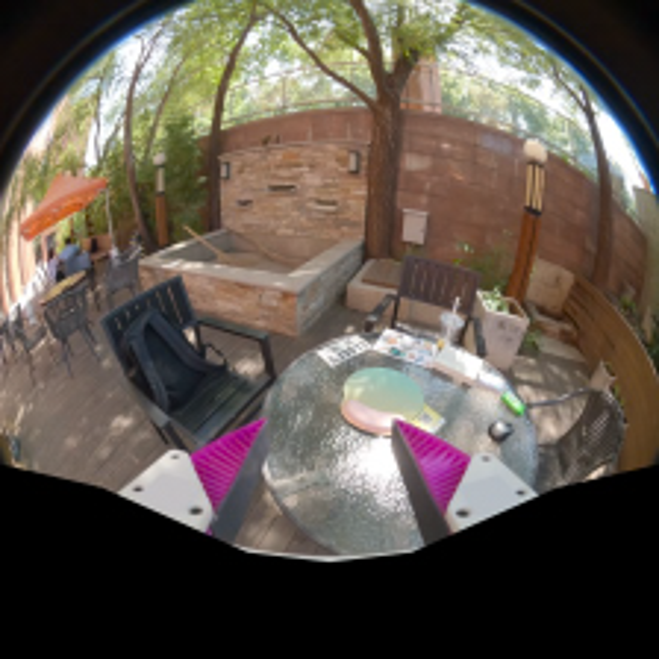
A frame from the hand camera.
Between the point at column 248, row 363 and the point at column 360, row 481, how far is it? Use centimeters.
156.7cm
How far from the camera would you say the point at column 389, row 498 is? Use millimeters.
426mm
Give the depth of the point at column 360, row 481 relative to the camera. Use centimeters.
46.8cm
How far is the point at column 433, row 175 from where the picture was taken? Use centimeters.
276.8cm
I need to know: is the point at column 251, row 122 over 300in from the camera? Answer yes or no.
no
